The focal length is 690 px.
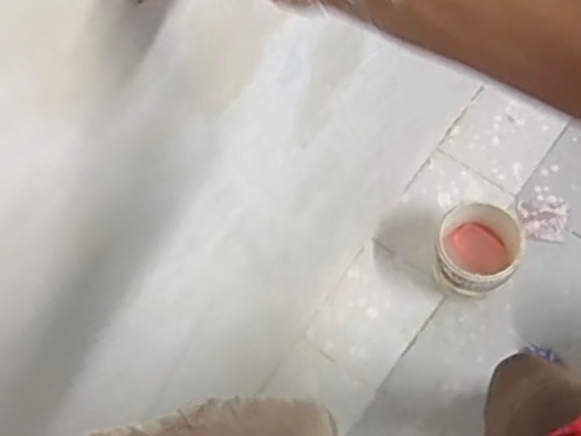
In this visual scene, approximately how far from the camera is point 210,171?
30.69 inches

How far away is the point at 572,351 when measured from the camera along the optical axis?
4.960 feet

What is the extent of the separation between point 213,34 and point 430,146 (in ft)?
3.708

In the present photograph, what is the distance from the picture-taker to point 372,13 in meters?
0.395

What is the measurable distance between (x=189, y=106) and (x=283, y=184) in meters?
0.379

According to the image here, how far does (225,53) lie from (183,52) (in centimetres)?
5.9

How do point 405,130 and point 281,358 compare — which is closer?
point 281,358

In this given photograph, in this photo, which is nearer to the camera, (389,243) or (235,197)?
(235,197)

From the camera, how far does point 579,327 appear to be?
4.978 feet

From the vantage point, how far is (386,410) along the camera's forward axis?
1521mm

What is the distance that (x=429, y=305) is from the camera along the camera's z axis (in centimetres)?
159.8

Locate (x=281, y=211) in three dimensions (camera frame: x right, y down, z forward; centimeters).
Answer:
(-1.4, -1.0, 107.8)

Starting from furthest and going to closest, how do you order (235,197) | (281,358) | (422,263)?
(422,263) > (281,358) > (235,197)

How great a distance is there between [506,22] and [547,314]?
1.282 metres

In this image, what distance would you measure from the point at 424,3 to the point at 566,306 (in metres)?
1.312

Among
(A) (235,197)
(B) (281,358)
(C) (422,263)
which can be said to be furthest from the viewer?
(C) (422,263)

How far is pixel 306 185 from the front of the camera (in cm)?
111.4

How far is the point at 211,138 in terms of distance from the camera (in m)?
0.732

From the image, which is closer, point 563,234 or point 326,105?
point 326,105

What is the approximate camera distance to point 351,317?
62.94 inches

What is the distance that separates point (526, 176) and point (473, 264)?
24.6 centimetres

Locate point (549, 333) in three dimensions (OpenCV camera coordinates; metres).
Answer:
(0.583, 0.261, 1.532)

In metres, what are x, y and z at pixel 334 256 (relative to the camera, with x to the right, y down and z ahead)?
(0.103, 0.091, 1.623)
